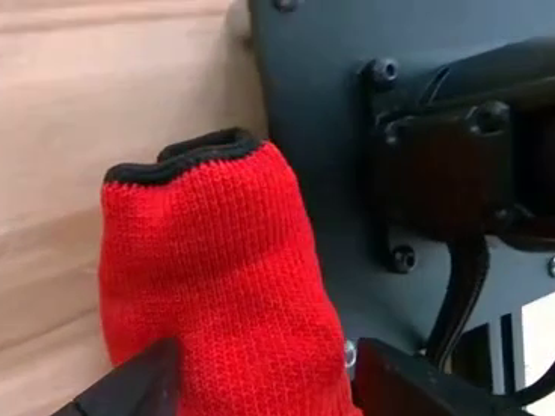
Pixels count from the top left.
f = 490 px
- To get my fingers lined up with the red glove at (236, 317), which way and how far do I move sideways? [cm] A rough figure will do.
- 1 cm left
